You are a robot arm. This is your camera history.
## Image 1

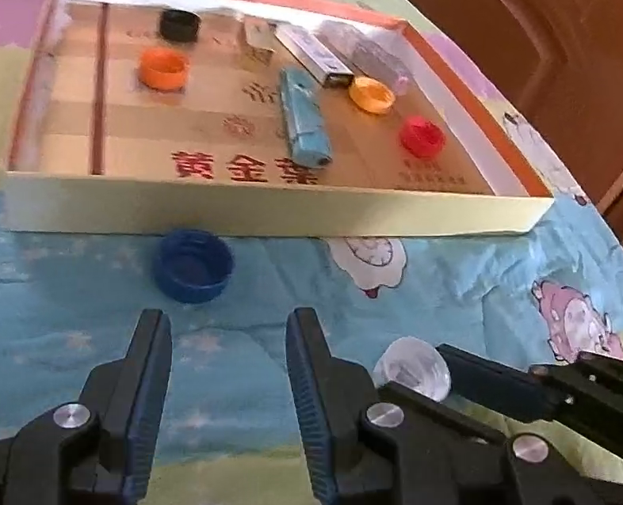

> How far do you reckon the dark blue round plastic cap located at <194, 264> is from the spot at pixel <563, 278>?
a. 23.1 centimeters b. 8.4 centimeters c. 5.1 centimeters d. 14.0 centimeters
a
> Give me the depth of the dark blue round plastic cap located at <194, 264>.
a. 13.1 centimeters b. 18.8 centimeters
b
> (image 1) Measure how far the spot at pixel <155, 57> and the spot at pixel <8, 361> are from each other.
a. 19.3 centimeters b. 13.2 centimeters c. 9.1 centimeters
a
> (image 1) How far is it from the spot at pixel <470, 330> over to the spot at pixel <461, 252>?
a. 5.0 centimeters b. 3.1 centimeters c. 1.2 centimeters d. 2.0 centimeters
a
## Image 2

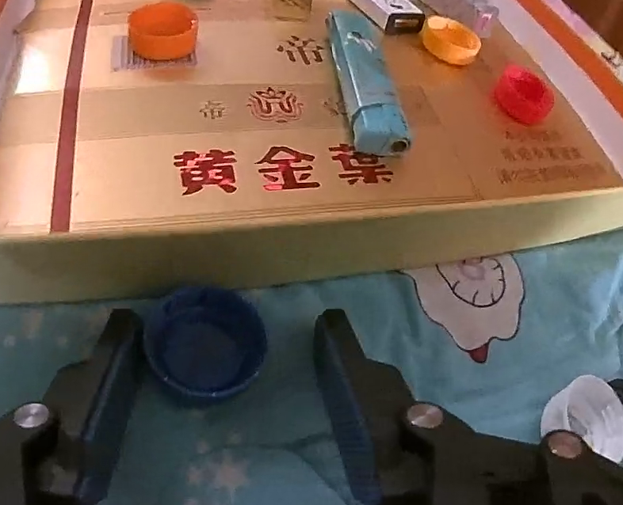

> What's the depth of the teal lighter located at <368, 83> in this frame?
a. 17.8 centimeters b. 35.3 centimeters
a
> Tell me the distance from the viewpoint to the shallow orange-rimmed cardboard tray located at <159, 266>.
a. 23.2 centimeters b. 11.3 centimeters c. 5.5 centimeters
b
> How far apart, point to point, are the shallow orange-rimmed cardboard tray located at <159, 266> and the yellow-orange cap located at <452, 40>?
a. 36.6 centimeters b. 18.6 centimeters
b
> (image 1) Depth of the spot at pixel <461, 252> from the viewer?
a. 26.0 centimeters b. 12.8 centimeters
a
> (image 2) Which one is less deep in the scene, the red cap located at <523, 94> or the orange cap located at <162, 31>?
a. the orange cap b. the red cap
a
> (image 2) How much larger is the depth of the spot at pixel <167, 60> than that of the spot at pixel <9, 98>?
2.8 centimeters
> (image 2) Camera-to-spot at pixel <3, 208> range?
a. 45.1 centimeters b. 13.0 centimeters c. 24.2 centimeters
b
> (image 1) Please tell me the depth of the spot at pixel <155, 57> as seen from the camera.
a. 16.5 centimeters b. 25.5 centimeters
b
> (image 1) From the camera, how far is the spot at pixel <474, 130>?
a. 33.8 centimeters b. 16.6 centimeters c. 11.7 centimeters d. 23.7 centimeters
a
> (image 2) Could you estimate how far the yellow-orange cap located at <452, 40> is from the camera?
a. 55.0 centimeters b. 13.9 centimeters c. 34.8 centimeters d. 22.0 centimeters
d
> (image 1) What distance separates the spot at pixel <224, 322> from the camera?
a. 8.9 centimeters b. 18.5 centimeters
b
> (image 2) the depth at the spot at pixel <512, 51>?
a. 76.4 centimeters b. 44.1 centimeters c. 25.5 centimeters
c
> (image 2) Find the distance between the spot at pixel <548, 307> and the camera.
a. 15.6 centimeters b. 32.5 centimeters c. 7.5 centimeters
a
